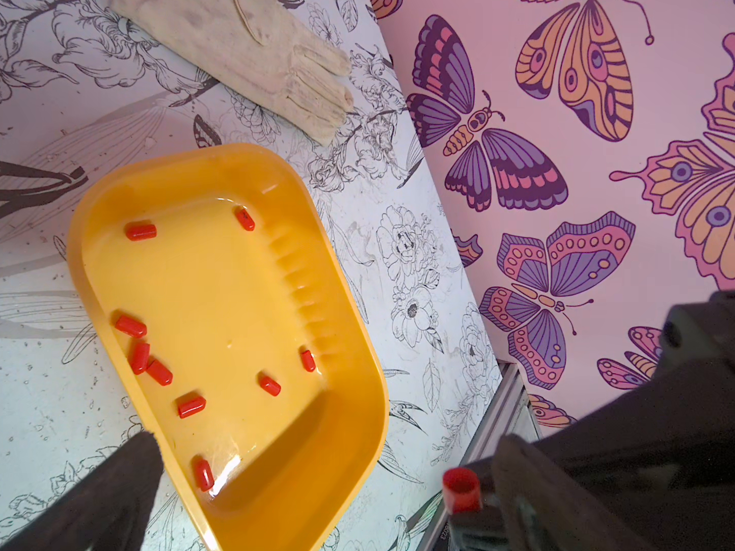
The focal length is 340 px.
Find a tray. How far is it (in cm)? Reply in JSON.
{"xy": [377, 383], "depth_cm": 29.1}
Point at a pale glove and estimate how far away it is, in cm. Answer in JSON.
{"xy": [247, 39], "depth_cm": 34.3}
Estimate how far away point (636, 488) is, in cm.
9.1
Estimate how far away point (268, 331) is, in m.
0.298
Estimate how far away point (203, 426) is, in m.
0.247
